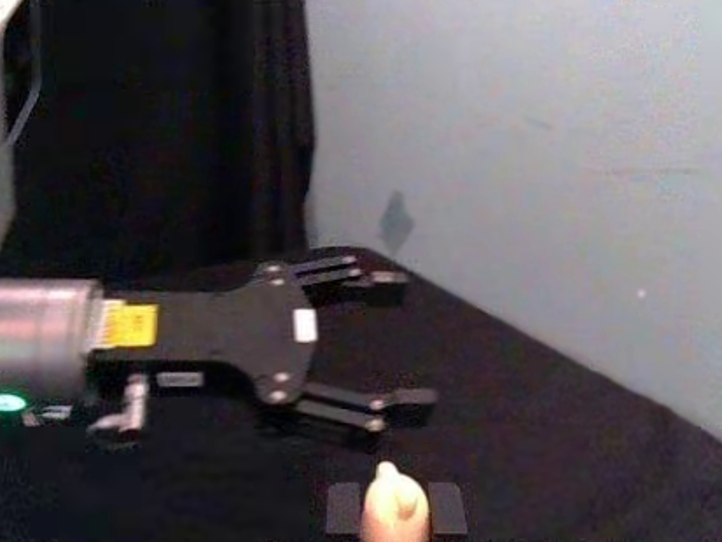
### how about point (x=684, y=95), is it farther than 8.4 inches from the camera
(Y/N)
Y.

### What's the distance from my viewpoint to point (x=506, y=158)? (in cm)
60.3 centimetres.

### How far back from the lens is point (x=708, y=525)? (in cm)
37.8 centimetres.

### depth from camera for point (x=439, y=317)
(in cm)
64.8 centimetres.

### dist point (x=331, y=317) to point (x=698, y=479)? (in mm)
347 millimetres.

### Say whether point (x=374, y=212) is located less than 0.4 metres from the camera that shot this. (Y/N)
N.

